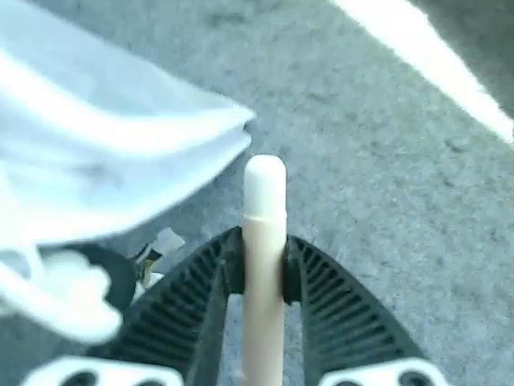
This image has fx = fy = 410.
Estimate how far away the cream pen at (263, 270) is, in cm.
12.5
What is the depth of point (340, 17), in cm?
31.7
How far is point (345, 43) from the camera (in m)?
0.308
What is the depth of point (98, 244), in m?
0.237
